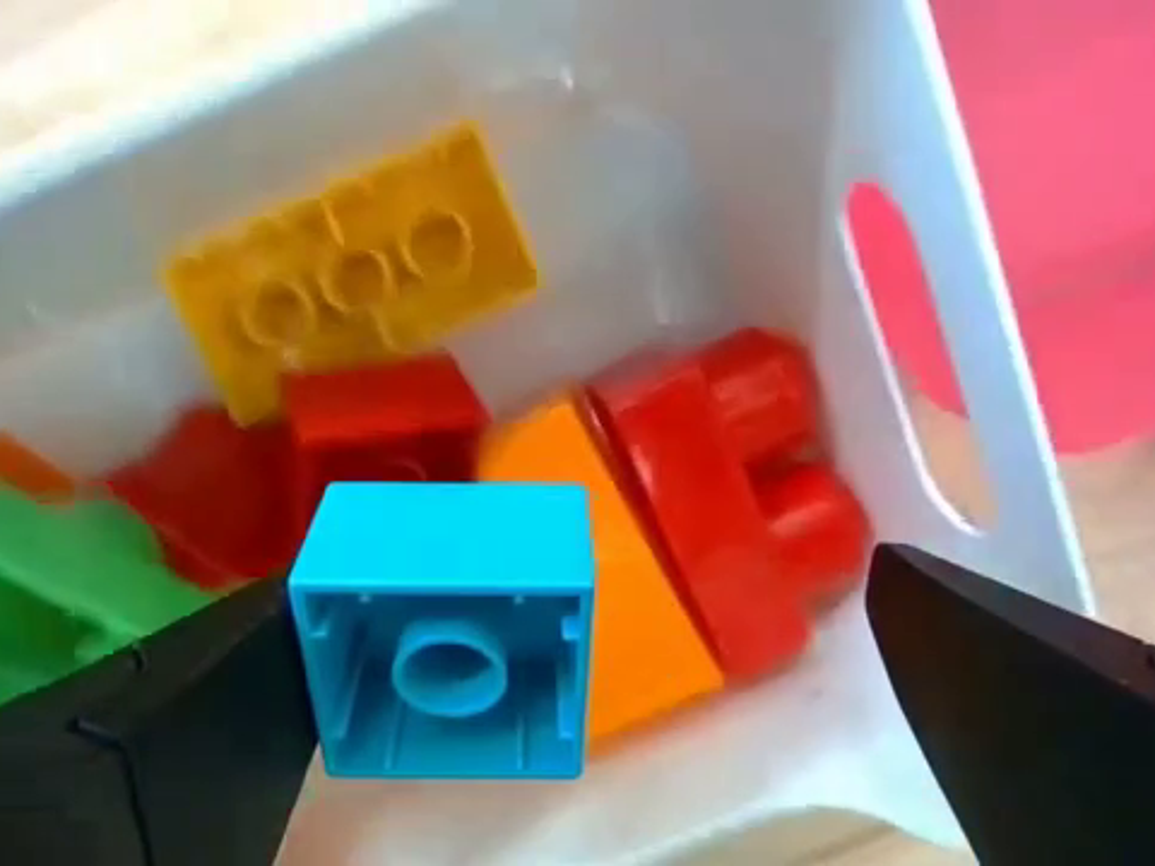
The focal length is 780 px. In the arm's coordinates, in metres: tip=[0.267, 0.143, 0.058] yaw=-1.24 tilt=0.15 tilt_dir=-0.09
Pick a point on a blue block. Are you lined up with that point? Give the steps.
Blue block: at (446, 631)
Spot straight below the gripper: (586, 502)
Error right in the image ~ -0.022 m
Error up in the image ~ 0.002 m
Image right, in the arm's axes = (cos(yaw), sin(yaw)) = (cos(-1.24), sin(-1.24)) = (0.325, -0.946)
Image up, in the arm's axes = (-sin(yaw), cos(yaw)) = (0.946, 0.325)
Move = error right * image right + error up * image up = -0.022 * (0.325, -0.946) + 0.002 * (0.946, 0.325) = (-0.005, 0.021) m
New position = tip + move = (0.267, 0.143) + (-0.005, 0.021) = (0.262, 0.164) m
Distance to move = sqrt((-0.005)**2 + 0.021**2) = 0.022 m
Lined up (within 0.02 m)? 0.022 >= 0.02, so no
